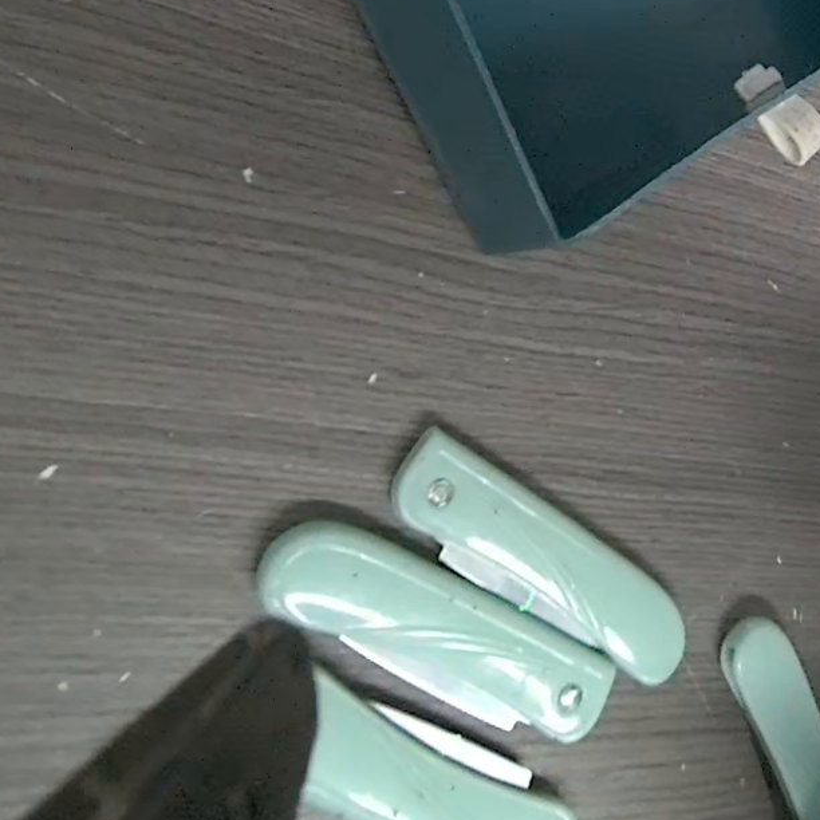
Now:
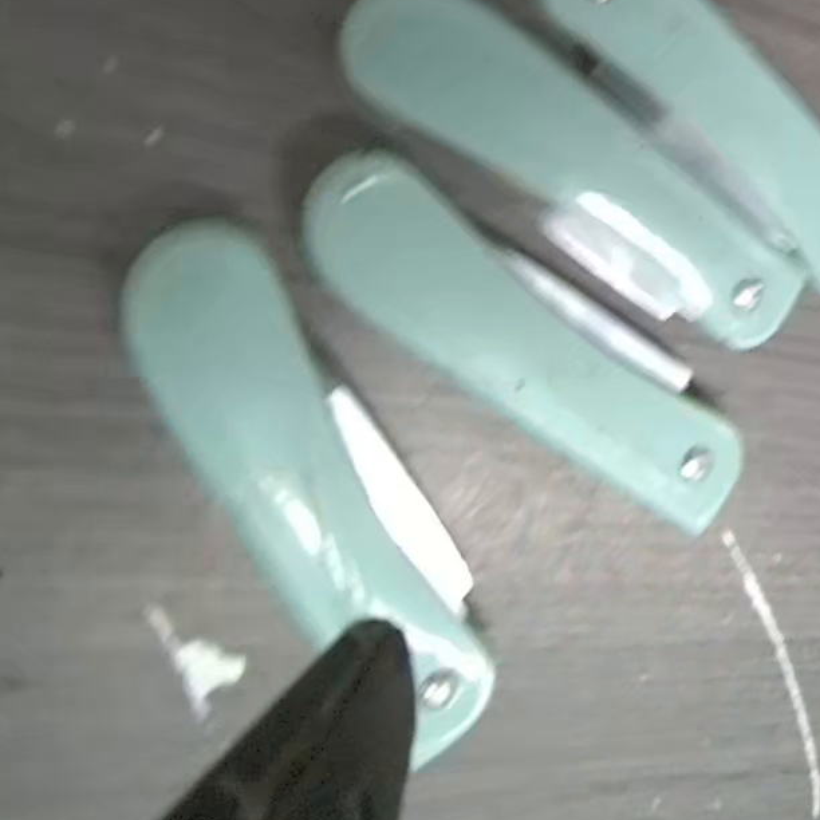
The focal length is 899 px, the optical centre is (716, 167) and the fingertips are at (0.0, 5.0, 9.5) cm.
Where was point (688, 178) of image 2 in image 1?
[515, 618]
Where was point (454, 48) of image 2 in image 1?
[336, 567]
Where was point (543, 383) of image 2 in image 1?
[413, 806]
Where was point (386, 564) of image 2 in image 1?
out of view
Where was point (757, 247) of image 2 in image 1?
[574, 658]
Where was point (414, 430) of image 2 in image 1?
out of view
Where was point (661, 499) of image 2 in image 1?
out of view
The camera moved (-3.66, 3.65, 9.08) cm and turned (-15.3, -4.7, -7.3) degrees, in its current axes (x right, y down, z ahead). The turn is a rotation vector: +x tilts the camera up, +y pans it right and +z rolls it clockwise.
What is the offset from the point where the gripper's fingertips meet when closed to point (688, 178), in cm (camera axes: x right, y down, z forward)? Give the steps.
Same point in image 1: (515, 618)
Lens distortion: small, but non-square pixels can throw off triangulation
Depth ≈ 17.2 cm
Right of the camera = (x − centre x) × depth ÷ focal length = (688 − 716) × 17.2 ÷ 899 = -0.5 cm
Down from the camera = (y − centre y) × depth ÷ focal length = (178 − 167) × 17.2 ÷ 899 = 0.2 cm
Offset = (right, down, depth) − fingertips = (-0.5, 0.2, 17.2) − (0.0, 5.0, 9.5) = (-0.5, -4.8, 7.7) cm
Is that point where the fingertips would close? no
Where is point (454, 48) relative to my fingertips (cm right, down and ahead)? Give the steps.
Same point in image 1: (336, 567)
Lens distortion: small, but non-square pixels can throw off triangulation
Depth ≈ 14.8 cm
Right of the camera ≈ -4.3 cm
Down from the camera ≈ -1.8 cm
Offset = (right, down, depth) − fingertips = (-4.3, -1.8, 14.8) − (0.0, 5.0, 9.5) = (-4.3, -6.8, 5.3) cm
Is that point where the fingertips would close? no
